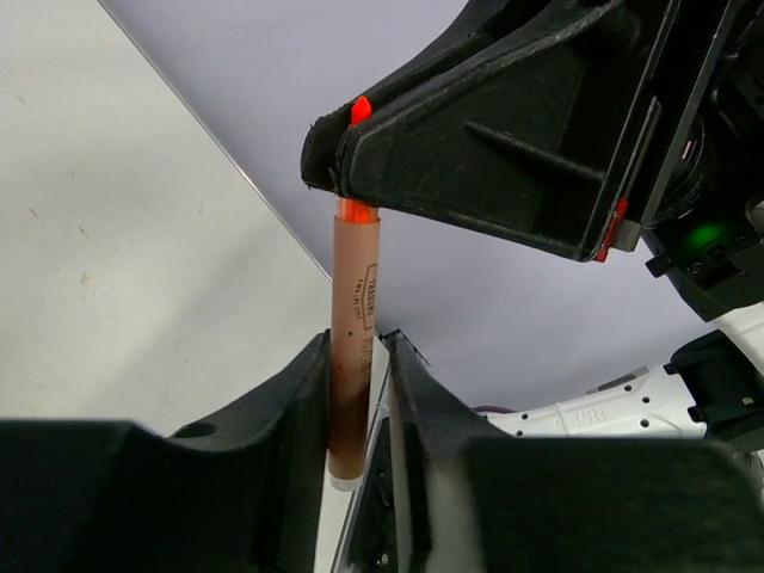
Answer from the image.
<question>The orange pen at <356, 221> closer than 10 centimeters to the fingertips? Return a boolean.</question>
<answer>true</answer>
